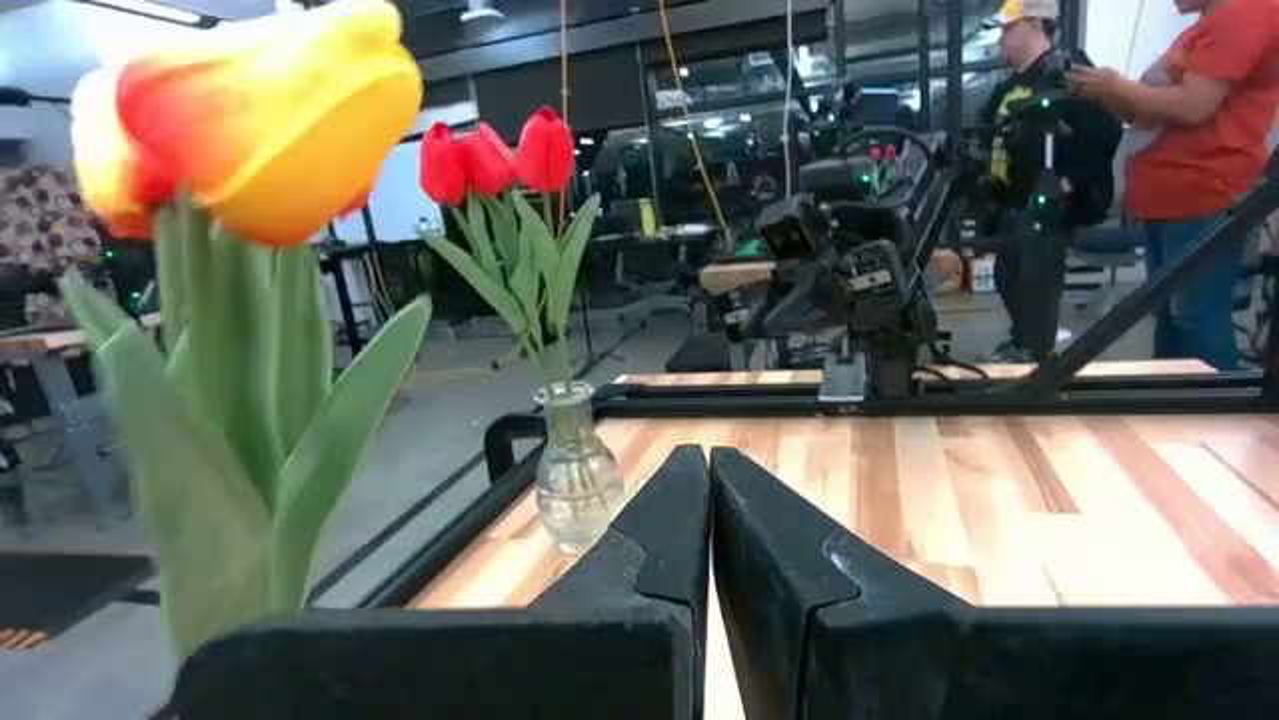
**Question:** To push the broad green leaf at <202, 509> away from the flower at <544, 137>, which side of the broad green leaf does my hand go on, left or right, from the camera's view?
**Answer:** right

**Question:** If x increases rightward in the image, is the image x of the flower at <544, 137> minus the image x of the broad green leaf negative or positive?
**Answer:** positive

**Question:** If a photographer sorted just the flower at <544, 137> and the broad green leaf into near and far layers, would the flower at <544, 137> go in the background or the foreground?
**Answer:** the background

